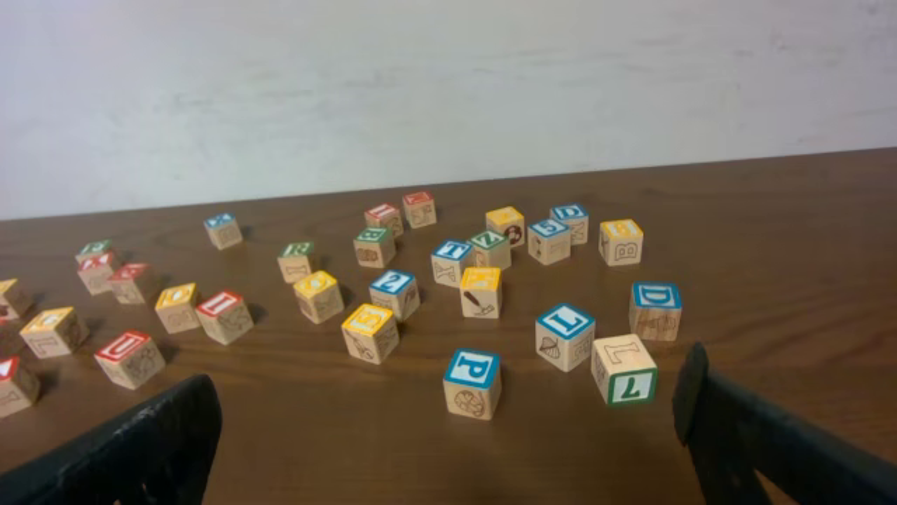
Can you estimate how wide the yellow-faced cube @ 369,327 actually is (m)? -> roughly 0.043 metres
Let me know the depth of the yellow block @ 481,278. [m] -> roughly 0.369 metres
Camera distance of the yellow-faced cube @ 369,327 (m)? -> roughly 0.335 metres
